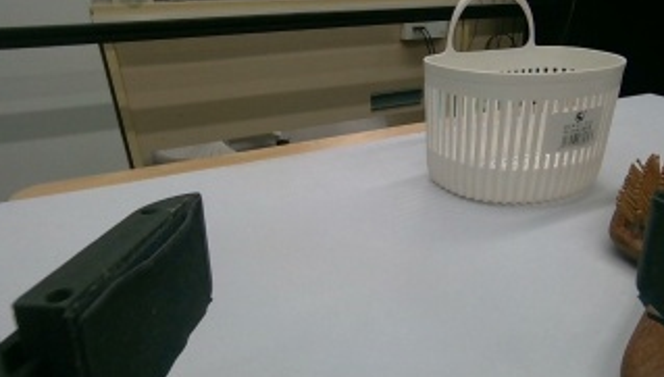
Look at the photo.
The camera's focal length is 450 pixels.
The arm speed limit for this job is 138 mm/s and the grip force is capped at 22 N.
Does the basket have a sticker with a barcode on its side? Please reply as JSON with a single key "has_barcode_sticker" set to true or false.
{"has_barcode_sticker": true}

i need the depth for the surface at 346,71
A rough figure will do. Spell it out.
One hundred fifty-four centimetres.

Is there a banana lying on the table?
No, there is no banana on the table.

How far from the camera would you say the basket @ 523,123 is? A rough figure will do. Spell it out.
Thirty centimetres.

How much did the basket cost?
I can't tell from the photo how much the basket cost.

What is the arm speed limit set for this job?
The arm speed limit for this job is 138 mm/s.

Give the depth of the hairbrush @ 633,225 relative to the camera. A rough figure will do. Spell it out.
Twenty-six centimetres.

